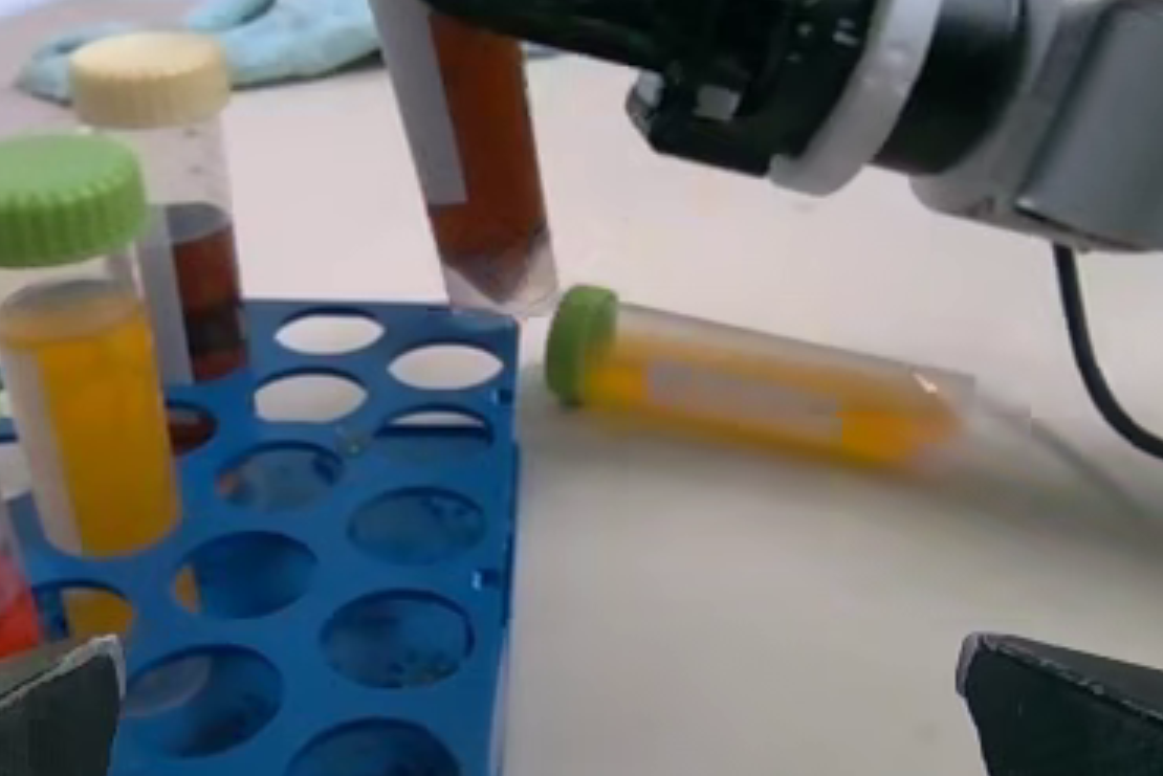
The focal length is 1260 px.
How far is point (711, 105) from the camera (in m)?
0.254
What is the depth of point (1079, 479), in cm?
32.3
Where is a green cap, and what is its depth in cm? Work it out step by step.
Location: (583, 344)
Endpoints: (552, 389), (601, 290)
Size in pixels = √((601 - 552)² + (389 - 290)²) = 110 px
True size ≈ 3.1 cm
Depth = focal length × true size / size in pixels = 1260 × 3.1 / 110 = 35.5 cm
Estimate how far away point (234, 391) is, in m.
0.298
